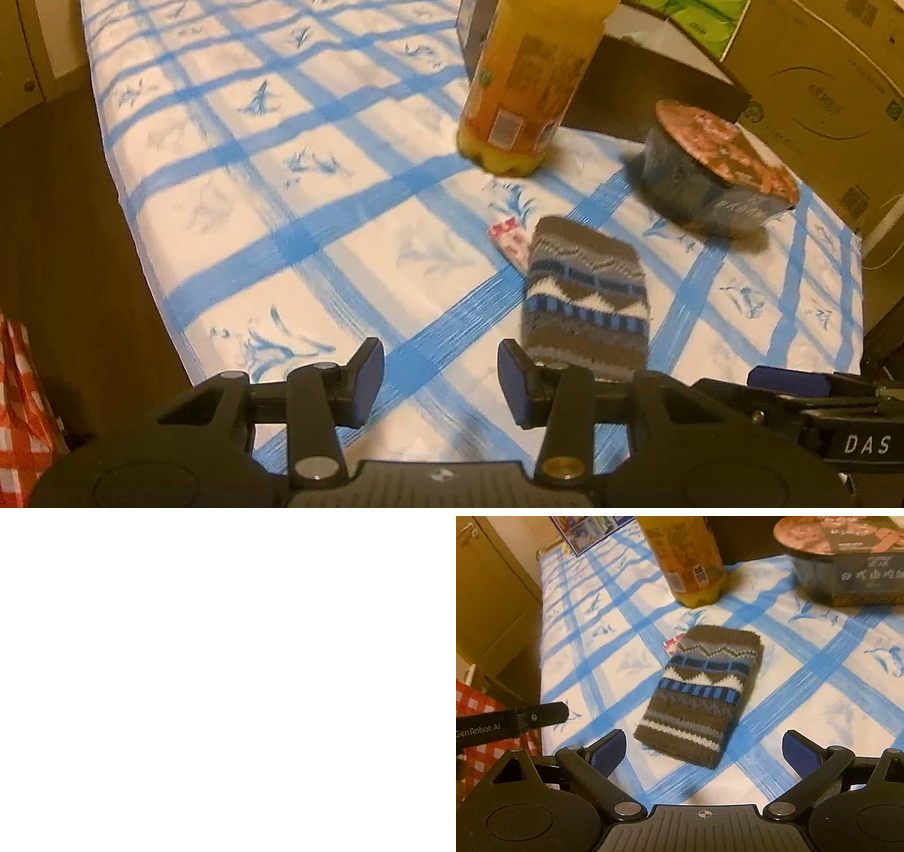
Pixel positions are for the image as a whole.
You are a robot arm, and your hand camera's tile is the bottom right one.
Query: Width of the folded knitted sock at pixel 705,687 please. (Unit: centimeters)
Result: 9.1cm
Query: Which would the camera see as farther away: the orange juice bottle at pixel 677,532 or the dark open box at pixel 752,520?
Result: The dark open box
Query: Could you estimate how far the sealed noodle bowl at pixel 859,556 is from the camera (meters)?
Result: 0.202m
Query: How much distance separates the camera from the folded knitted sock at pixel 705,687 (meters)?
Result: 0.249m
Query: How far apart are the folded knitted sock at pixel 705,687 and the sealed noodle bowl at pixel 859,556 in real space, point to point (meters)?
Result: 0.198m
